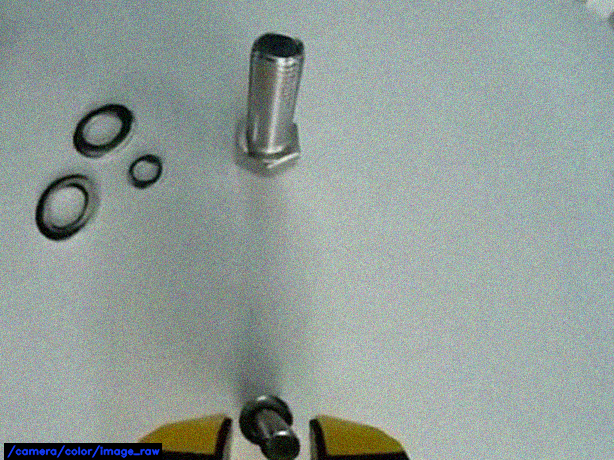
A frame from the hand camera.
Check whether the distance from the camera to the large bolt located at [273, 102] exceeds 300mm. no
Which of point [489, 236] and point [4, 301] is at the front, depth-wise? point [4, 301]
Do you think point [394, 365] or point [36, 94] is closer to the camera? point [394, 365]
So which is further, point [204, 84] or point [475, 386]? point [204, 84]
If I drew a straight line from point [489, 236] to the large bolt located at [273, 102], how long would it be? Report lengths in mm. 131mm
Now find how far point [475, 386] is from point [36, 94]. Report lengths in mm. 299mm
